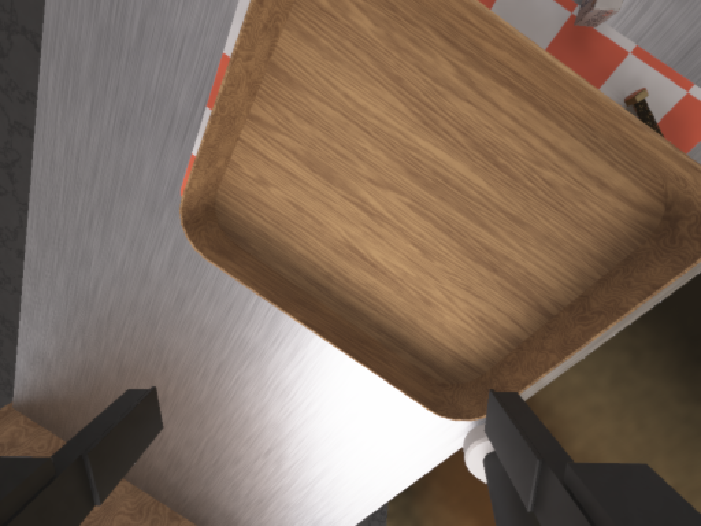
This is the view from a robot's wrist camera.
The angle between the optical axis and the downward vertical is 24°.
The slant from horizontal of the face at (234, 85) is 90°.
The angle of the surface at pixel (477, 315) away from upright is 90°.
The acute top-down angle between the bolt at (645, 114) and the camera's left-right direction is 52°.
